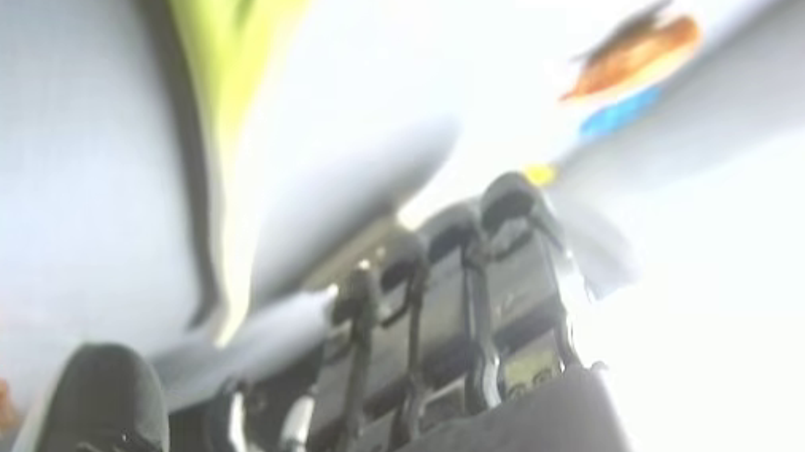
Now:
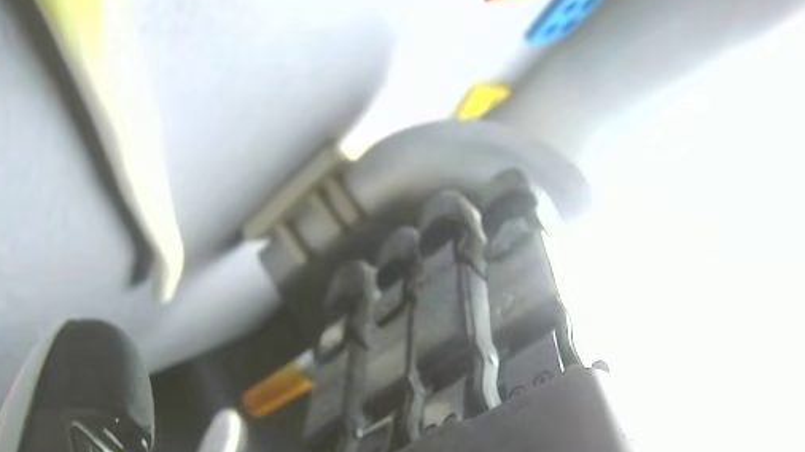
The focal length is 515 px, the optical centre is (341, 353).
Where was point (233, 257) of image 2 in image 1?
[286, 304]
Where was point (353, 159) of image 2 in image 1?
[410, 229]
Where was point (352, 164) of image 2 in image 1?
[408, 232]
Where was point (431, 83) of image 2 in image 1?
[490, 165]
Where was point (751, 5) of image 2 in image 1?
[794, 113]
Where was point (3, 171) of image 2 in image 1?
[117, 230]
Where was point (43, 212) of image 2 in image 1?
[137, 265]
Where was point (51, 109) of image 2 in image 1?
[173, 181]
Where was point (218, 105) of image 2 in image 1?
[308, 181]
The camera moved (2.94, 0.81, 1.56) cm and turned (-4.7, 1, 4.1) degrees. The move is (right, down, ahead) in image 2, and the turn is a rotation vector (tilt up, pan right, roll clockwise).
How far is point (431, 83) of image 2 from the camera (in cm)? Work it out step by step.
Match in image 1: (490, 165)
Lens distortion: small
Without the rotation = (490, 165) rotated by (4.7, -1, -4.1) degrees = (470, 106)
Disparity in x = 470 - 431 = 39 px
Pixels from centre = 470 - 341 = 129 px
Depth = (focal length × move right - pixels from centre × move ahead) / disparity = (515 × 2.94 - 129 × 1.56) / 39 = (1514.1 - 201.24) / 39 = 1312.86 / 39 = 33.7 cm
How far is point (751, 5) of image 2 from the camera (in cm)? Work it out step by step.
Match in image 1: (794, 113)
Lens distortion: too large to triangulate
Estimated depth ≈ 31.6 cm
